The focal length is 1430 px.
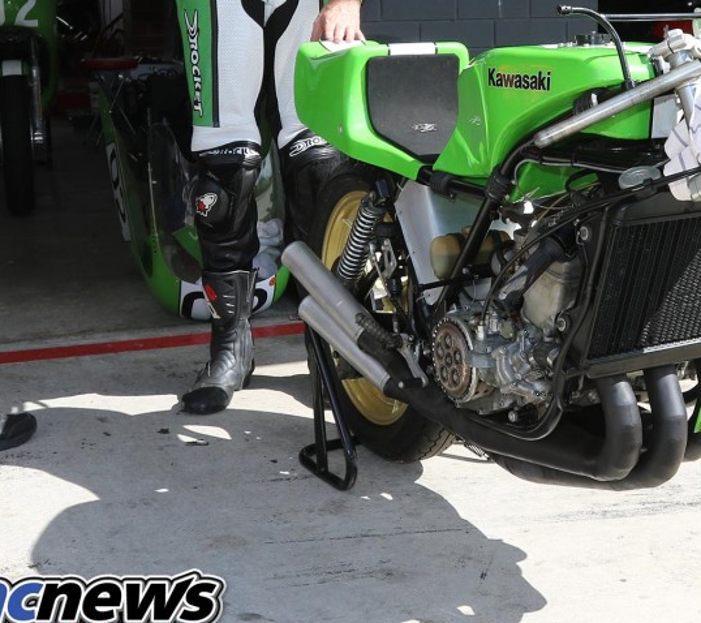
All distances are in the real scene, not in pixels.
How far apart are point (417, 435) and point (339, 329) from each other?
1.09 ft

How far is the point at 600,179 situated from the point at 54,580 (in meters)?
1.35

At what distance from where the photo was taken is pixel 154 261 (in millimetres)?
5053

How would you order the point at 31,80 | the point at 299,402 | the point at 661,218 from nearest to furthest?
the point at 661,218
the point at 299,402
the point at 31,80

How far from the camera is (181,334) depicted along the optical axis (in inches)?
188

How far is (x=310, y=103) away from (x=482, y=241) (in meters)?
0.71

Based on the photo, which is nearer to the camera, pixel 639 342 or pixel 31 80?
pixel 639 342

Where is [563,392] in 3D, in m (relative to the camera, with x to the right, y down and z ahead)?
(0.37, 0.14, 2.50)

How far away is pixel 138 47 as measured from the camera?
12582mm

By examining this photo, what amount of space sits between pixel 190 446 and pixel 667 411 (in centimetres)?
162

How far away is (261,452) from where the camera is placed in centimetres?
364

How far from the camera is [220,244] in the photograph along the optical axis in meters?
4.00

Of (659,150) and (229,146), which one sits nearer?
(659,150)

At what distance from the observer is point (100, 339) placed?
4757 mm

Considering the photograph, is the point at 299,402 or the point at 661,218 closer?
the point at 661,218

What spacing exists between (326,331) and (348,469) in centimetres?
33

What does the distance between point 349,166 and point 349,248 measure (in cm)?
26

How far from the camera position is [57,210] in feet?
24.1

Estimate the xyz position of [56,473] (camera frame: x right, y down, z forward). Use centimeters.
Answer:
(-70, 38, 352)

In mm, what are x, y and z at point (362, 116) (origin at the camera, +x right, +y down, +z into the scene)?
(26, -421, 3077)

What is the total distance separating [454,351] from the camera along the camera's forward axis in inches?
105

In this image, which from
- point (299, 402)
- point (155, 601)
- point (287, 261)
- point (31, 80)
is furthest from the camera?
point (31, 80)

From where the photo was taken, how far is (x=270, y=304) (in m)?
4.96
